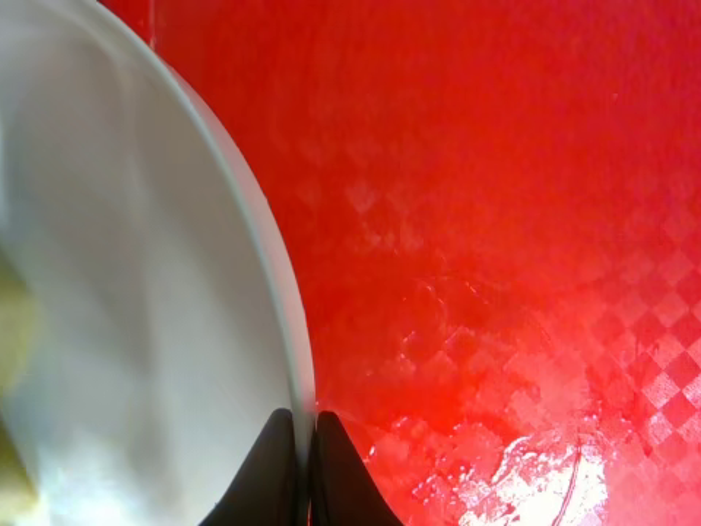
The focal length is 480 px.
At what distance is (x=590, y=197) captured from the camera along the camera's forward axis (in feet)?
0.62

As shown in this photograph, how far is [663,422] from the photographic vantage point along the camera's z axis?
20.1cm

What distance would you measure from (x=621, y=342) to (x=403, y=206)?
0.333ft

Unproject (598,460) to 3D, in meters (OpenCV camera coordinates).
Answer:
(0.097, 0.079, 0.198)

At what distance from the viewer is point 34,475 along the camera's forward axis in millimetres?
150

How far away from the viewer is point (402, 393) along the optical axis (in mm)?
184

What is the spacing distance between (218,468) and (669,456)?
0.593 ft

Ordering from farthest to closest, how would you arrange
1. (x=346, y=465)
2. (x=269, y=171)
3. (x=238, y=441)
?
1. (x=269, y=171)
2. (x=238, y=441)
3. (x=346, y=465)

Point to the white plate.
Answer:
[132, 292]

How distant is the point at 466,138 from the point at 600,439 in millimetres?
130

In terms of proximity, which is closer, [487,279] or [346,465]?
[346,465]

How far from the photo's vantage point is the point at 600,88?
0.620 feet

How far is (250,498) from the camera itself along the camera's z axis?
0.06 metres

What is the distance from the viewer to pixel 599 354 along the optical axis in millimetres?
195

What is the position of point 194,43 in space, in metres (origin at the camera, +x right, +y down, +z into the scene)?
(-0.057, -0.081, 0.168)

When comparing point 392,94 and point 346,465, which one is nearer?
point 346,465

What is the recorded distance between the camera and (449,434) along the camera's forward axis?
0.615 ft

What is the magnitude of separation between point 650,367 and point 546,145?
0.10 meters
